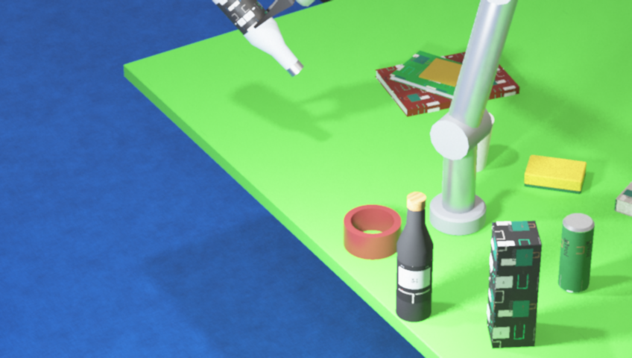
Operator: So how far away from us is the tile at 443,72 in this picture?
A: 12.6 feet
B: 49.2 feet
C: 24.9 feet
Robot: A
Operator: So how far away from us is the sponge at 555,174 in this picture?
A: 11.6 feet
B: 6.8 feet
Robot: A
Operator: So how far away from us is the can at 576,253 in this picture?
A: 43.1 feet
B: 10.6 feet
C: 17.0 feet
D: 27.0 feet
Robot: B
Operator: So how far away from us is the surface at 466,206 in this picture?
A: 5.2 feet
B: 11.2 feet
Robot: B
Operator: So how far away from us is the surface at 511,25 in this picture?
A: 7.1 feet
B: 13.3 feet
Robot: B
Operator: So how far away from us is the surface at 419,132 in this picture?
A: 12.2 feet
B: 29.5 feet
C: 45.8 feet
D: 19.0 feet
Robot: A
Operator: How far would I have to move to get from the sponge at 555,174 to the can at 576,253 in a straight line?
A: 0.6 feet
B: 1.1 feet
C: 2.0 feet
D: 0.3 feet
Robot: B
